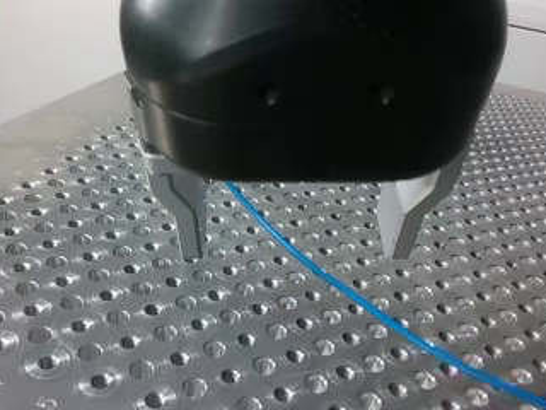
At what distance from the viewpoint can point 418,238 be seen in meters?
0.30

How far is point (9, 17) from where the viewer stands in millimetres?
1352

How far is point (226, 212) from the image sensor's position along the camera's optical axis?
11.29 inches

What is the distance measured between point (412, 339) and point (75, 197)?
0.598 feet

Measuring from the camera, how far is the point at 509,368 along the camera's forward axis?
0.22 metres

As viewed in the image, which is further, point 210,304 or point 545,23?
point 545,23

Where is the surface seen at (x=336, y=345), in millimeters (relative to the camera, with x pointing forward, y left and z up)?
(210, -26, -57)

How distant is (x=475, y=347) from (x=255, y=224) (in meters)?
0.12

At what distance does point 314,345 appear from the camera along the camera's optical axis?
208 mm

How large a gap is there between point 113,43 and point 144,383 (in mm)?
1278

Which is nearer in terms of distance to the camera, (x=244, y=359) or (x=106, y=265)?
(x=244, y=359)

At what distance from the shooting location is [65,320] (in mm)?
195

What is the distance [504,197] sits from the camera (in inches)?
14.77

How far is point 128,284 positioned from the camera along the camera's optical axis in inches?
8.65

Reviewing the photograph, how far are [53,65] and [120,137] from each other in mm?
1187

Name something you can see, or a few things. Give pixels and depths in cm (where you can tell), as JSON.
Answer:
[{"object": "perforated table", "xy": [60, 282], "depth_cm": 21.3}, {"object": "blue cable", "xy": [372, 310]}]

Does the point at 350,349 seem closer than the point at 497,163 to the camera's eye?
Yes

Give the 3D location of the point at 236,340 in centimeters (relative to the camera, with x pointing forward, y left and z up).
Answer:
(20.2, 1.4, -5.4)
